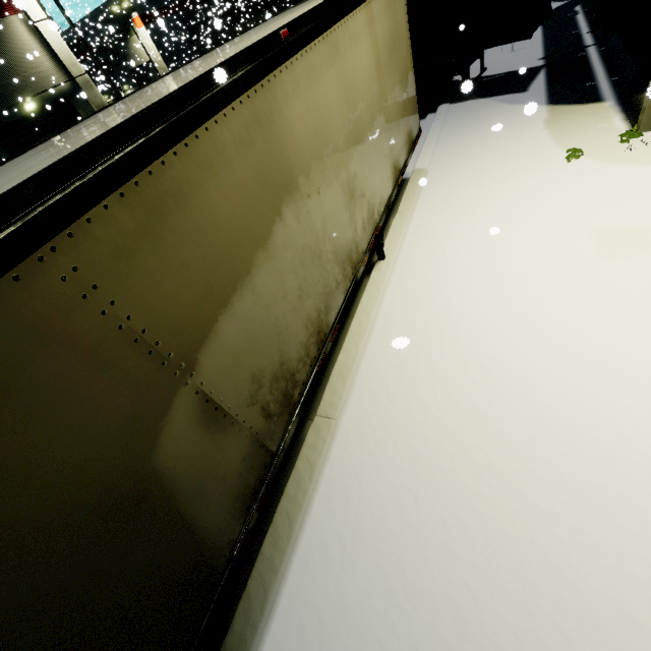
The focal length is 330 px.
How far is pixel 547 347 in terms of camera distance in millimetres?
4090

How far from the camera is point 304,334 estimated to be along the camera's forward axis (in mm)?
3537

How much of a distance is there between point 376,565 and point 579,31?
1680 centimetres

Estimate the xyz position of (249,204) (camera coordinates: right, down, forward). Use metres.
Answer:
(-0.62, -0.98, 2.66)

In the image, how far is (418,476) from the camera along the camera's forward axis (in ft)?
11.9

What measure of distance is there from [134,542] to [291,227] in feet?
8.89

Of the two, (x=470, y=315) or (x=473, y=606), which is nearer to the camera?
(x=473, y=606)

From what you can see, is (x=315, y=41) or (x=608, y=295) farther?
(x=608, y=295)

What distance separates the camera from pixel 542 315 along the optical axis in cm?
442

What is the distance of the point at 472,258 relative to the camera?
18.3ft

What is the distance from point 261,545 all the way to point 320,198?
3.96m

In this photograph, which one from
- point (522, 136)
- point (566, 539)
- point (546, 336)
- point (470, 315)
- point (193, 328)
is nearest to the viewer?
point (193, 328)

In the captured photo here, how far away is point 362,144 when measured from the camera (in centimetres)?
459

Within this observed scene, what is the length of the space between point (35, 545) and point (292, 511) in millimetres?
2692

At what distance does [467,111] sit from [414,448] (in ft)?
33.8

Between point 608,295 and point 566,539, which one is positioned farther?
point 608,295

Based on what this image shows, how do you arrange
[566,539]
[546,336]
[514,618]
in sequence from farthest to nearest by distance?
1. [546,336]
2. [566,539]
3. [514,618]

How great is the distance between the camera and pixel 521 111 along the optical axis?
8.59 metres

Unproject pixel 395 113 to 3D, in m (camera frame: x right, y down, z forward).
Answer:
(1.23, -3.75, 5.76)

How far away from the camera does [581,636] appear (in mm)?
2506

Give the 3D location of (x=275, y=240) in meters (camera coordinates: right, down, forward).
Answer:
(-0.46, -0.78, 2.98)

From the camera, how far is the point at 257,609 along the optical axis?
10.7ft

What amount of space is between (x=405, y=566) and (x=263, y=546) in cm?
154
